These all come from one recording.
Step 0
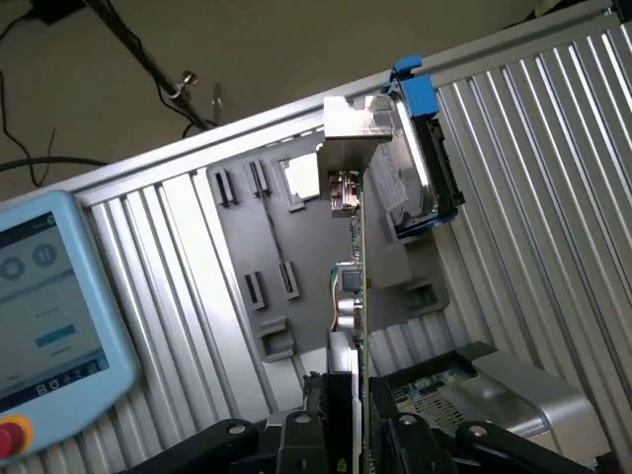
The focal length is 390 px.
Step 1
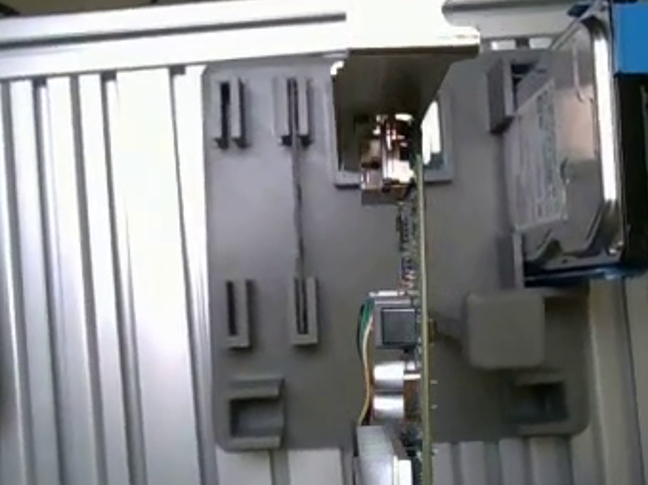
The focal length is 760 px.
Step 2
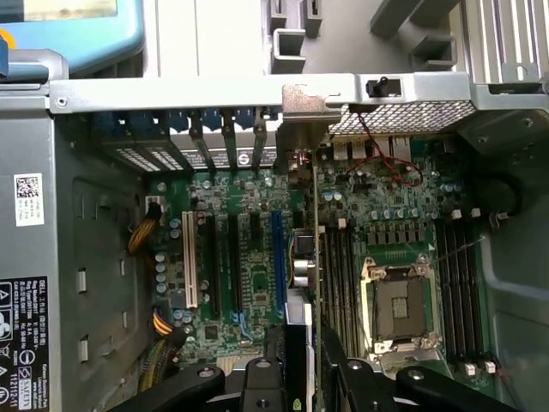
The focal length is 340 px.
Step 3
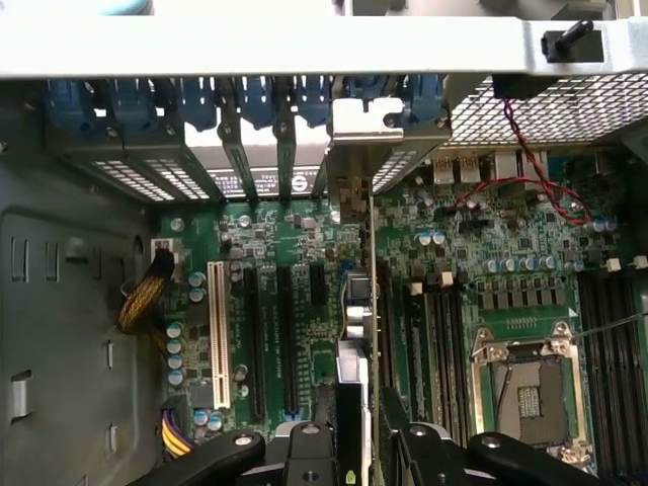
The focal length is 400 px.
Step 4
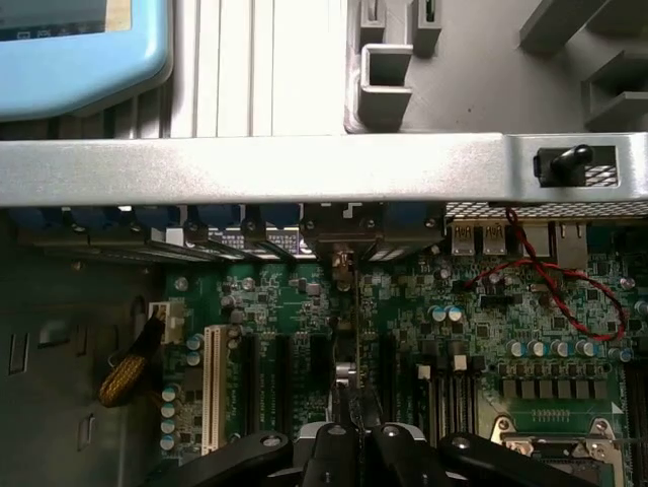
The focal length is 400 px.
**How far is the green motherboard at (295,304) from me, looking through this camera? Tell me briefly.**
Roughly 0.243 m from the viewpoint.

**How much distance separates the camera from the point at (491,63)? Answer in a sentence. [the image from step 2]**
The camera is 0.378 m from the point at (491,63).

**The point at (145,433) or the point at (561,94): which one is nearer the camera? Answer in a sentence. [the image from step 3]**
It's the point at (561,94).

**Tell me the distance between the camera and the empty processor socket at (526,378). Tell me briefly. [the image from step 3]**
Maybe 0.262 m.

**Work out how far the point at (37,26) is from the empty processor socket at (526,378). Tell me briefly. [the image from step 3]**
Straight line: 0.300 m.

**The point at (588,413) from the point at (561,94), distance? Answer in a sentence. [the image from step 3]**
I'd say 0.216 m.

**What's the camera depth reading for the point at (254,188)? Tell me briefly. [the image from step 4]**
Looks like 0.096 m.

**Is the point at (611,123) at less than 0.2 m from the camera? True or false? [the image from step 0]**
false

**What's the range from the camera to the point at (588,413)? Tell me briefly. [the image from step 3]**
0.266 m, roughly.

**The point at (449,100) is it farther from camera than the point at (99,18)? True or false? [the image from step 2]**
false

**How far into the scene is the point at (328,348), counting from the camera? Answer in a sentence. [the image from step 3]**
It's about 0.252 m away.

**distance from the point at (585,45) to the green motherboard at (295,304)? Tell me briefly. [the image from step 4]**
roughly 0.261 m

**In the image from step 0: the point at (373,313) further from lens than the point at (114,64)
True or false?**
false

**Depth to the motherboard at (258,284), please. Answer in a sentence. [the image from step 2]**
The depth is 0.317 m.

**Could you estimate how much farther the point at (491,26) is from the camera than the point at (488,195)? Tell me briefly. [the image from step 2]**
0.057 m farther.

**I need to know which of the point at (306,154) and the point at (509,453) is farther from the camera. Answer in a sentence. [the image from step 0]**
It's the point at (306,154).

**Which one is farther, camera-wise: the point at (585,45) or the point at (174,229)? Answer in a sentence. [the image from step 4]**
The point at (585,45) is the more distant one.

